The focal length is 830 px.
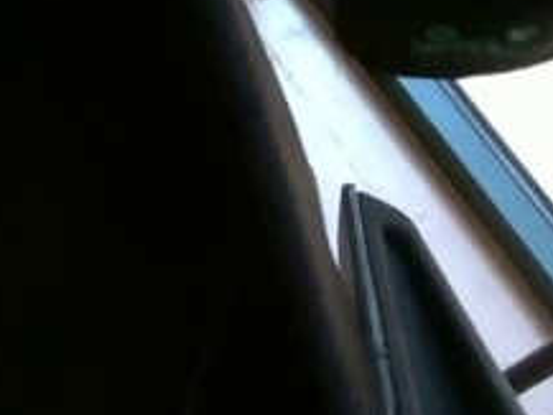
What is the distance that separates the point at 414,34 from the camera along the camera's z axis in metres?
0.662

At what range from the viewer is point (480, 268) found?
1.394 metres

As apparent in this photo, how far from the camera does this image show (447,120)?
1473 millimetres

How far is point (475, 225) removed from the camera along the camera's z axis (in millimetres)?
1431

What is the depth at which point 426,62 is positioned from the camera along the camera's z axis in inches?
26.53

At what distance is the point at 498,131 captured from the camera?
1498mm

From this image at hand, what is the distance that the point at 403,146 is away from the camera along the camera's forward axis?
4.848 feet

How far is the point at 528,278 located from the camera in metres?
1.405

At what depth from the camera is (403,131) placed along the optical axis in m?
1.492
